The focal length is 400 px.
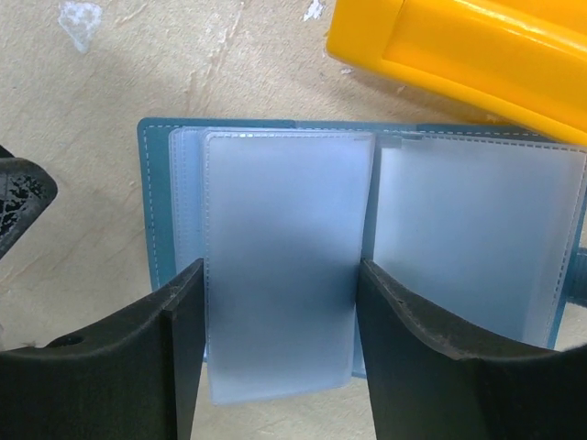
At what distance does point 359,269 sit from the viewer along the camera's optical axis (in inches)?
5.36

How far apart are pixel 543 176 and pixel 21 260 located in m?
0.20

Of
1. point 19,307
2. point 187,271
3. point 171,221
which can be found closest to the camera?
point 187,271

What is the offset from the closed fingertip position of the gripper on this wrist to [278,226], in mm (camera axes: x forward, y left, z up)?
(-19, 1, 15)

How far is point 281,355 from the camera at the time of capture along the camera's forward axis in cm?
14.1

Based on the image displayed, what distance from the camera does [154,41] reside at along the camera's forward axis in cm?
14.2

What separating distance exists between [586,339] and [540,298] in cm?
6.2

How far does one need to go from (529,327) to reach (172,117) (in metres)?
0.14

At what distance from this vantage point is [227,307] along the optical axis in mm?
134

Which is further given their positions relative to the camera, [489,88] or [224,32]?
[224,32]

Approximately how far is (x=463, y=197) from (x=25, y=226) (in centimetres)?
12.4

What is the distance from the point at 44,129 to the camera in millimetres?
155

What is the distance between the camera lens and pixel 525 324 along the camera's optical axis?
0.12 meters

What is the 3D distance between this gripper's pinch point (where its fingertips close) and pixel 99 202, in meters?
0.08

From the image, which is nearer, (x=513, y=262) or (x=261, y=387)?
(x=513, y=262)

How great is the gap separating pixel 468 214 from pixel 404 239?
0.072ft

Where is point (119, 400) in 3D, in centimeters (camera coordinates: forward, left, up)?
(6.5, 2.9, -3.0)

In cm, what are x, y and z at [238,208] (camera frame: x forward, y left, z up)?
(12.7, 1.7, 0.4)

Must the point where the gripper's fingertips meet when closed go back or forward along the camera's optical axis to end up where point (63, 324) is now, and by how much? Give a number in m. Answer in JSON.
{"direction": "forward", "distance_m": 0.030}

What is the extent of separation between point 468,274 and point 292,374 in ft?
0.23

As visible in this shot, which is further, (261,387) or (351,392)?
(351,392)

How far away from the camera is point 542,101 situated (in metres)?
0.10

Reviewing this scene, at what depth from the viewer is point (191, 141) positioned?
14.4 centimetres

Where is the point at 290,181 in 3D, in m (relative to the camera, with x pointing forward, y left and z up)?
(0.128, 0.001, 0.012)

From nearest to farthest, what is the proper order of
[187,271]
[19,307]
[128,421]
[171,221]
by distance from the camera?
[128,421] → [187,271] → [171,221] → [19,307]

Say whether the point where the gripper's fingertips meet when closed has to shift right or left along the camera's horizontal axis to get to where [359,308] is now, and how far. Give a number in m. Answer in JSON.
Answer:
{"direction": "right", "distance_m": 0.026}

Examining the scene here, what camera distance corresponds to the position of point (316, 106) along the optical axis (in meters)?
0.14
